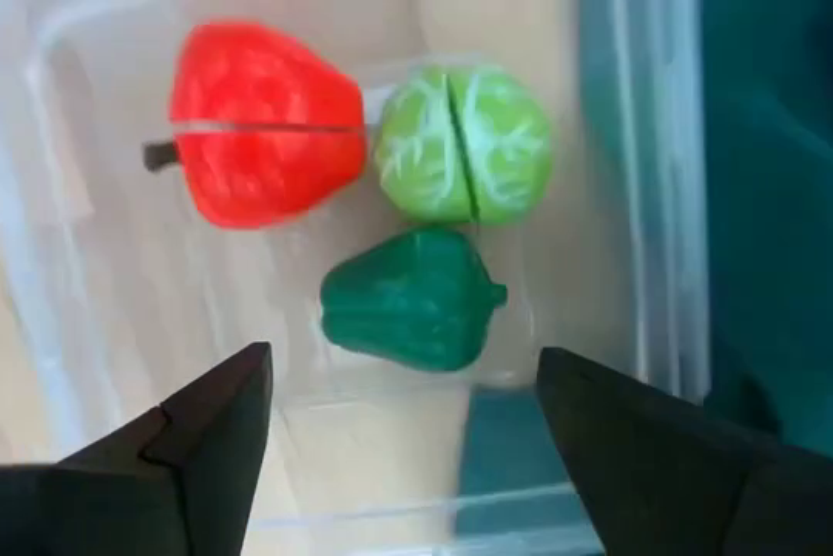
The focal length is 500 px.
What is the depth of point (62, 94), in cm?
18.5
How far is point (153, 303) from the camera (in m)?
0.199
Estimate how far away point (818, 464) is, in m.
0.062
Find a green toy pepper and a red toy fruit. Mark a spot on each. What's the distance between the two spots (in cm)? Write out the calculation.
Green toy pepper: at (411, 298), depth ≈ 14.6 cm
Red toy fruit: at (276, 153), depth ≈ 13.6 cm
Gap in the image plane ≈ 5.4 cm
Depth gap = 14.6 - 13.6 = 1.0 cm
Distance = sqrt(gap in the image plane^2 + depth gap^2) = sqrt(5.4^2 + 1.0^2) = 5.5 cm
